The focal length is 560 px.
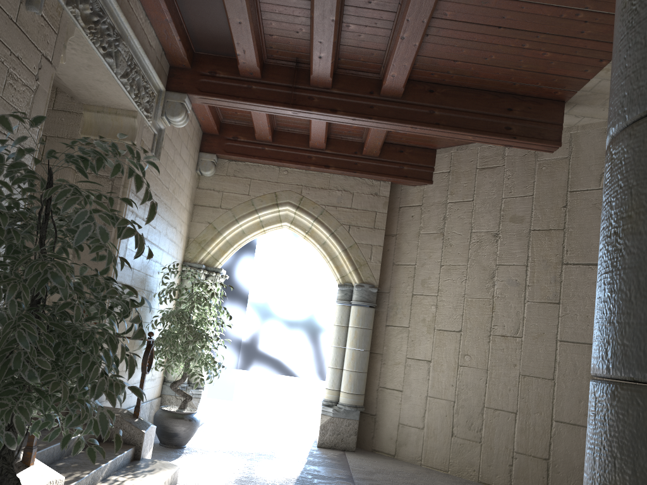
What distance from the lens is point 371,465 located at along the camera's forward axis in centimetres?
528

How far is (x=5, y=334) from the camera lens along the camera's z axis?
56.4 inches

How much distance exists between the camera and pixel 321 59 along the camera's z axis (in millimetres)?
4197

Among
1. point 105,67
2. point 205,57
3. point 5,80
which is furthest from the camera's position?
point 205,57

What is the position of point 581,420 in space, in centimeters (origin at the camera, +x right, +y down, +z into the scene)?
(214, 126, 464)

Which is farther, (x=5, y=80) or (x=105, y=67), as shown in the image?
(x=105, y=67)

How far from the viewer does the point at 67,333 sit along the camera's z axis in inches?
64.9

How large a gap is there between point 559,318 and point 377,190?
2363mm

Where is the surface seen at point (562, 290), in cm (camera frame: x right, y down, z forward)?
(211, 19, 495)

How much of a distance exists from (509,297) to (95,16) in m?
4.07

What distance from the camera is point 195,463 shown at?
14.5 ft

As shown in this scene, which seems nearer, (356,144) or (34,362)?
(34,362)

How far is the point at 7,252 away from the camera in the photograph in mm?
1635

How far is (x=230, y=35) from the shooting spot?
4331 mm

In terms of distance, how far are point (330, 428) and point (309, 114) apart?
3.18m

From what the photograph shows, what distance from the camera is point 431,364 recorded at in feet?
18.7

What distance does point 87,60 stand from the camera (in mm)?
3340

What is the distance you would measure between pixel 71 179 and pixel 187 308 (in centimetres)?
157

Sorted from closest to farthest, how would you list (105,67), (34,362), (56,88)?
(34,362) → (105,67) → (56,88)

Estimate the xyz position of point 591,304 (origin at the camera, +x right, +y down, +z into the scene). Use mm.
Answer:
(2274, 302, 4757)

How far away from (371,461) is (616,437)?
17.4ft

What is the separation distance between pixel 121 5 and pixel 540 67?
9.83ft

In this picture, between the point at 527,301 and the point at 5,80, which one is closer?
the point at 5,80
